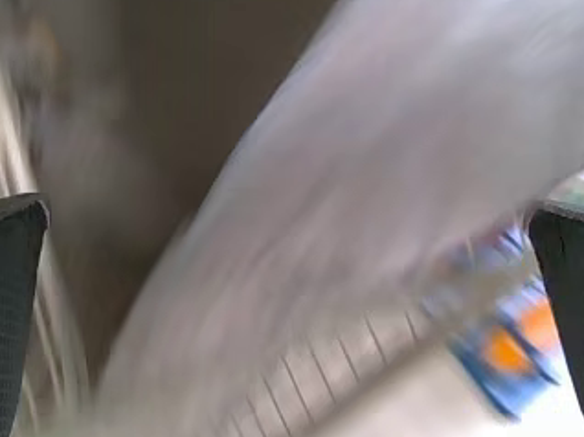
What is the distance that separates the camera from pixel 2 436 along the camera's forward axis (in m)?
0.08

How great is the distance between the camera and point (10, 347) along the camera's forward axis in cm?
8.7

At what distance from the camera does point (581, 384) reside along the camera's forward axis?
94 millimetres

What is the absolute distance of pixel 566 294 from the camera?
0.326ft

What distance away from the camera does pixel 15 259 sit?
0.292 ft
